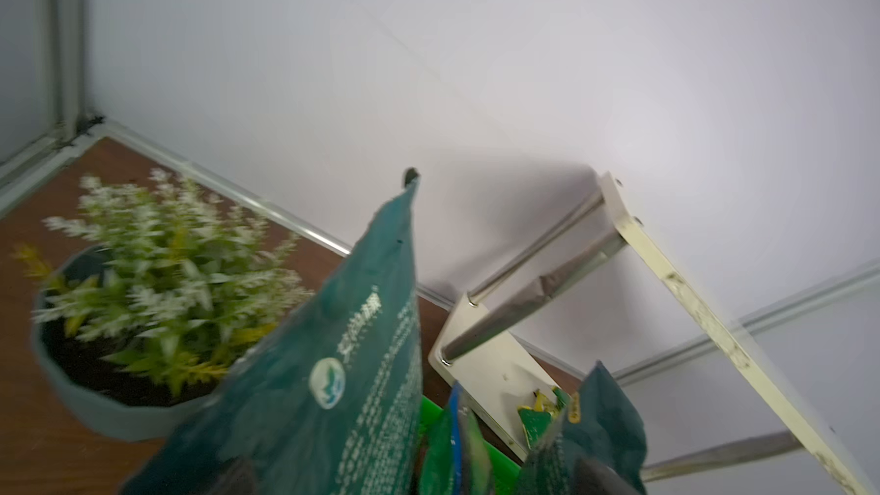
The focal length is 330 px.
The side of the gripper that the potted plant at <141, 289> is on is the left.
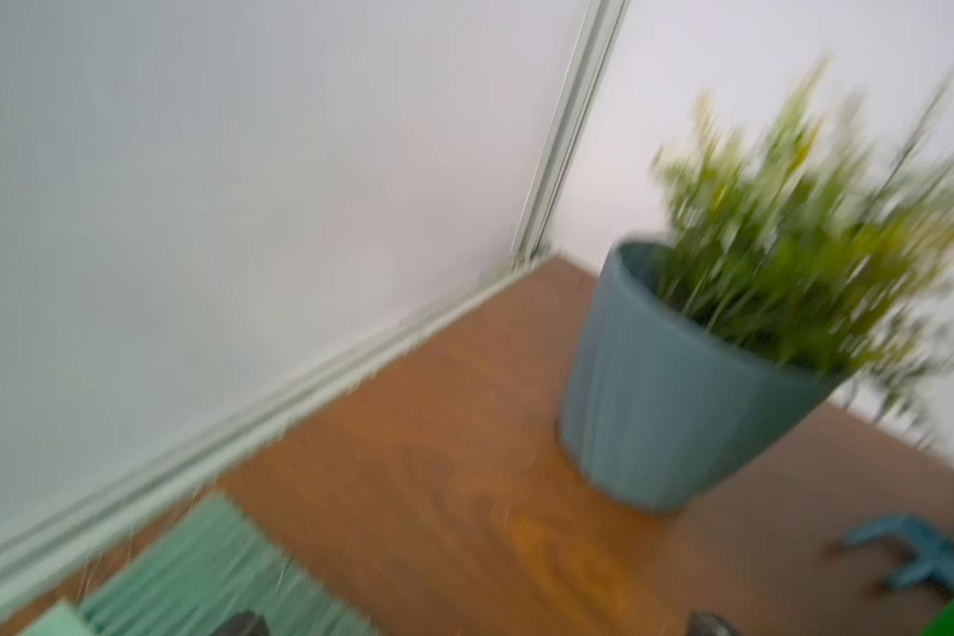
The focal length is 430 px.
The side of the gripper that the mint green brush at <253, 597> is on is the left.
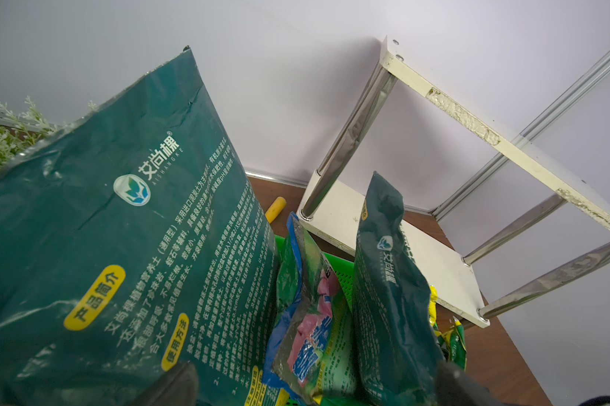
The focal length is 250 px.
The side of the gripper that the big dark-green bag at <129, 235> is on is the left.
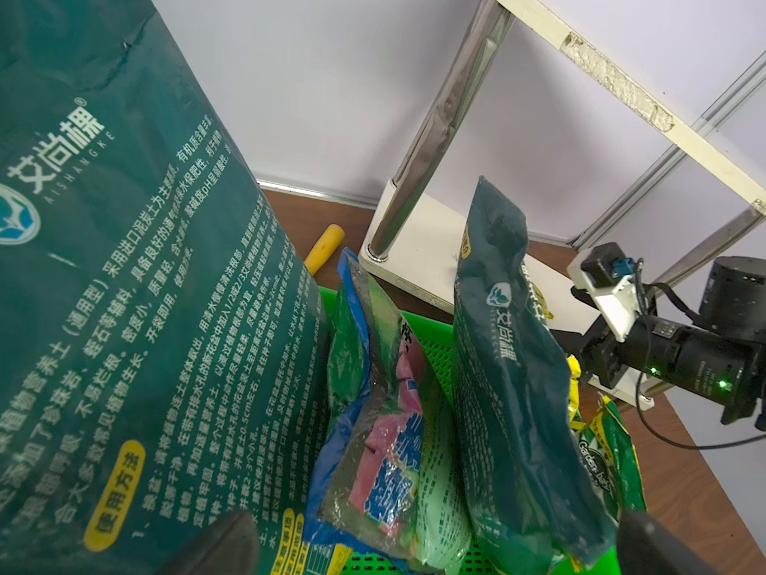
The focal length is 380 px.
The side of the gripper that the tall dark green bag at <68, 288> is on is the left.
